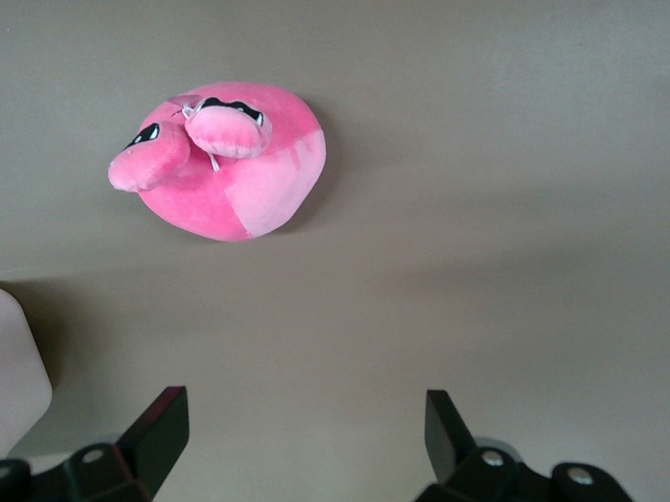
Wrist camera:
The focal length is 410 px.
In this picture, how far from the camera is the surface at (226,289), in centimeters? 50.9 cm
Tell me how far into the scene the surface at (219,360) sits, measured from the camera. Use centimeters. 53.6 cm
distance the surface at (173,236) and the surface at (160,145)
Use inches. 9.6 in
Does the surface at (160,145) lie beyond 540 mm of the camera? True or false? false
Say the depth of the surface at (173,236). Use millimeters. 492 mm
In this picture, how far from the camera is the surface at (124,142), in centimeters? 46.1 cm
